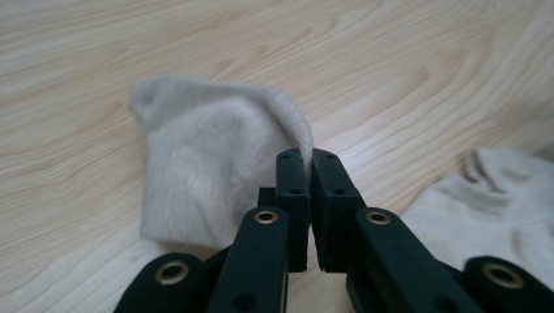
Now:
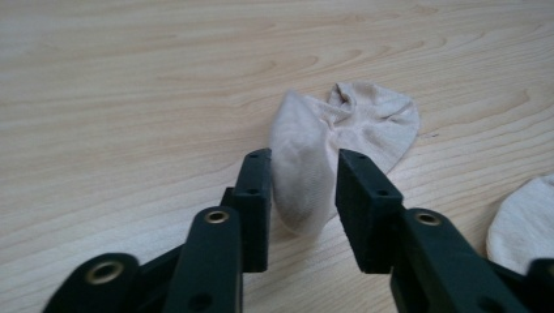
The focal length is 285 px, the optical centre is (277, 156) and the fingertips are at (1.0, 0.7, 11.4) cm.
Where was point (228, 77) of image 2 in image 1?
[55, 140]
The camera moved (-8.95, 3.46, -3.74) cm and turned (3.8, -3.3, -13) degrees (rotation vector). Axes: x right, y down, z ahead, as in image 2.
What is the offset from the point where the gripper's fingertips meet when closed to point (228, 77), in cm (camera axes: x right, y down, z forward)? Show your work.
Match in image 1: (55, 140)
Lens distortion: small
With the camera's turn undone = (55, 140) rotated by (-3.8, 3.3, 13) degrees = (88, 114)
Shift in x = 88 - 228 = -140 px
Pixels from centre = 88 - 277 = -189 px
Depth = (focal length * move right - pixels from centre * move ahead) / shift = (285 * (-8.95) - (-189) * (-3.74)) / (-140) = (-2550.75 - 706.86) / (-140) = -3257.61 / (-140) = 23.3 cm
Right of the camera = (x - centre x) * depth / focal length = (228 - 277) * 23.3 / 285 = -4.0 cm
Down from the camera = (y - centre y) * depth / focal length = (77 - 156) * 23.3 / 285 = -6.5 cm
From the fingertips = (right, down, depth) - fingertips = (-4.0, -6.5, 23.3) - (1.0, 0.7, 11.4) = (-5.0, -7.2, 11.9) cm
If I closed now, would that point be between the fingertips? no
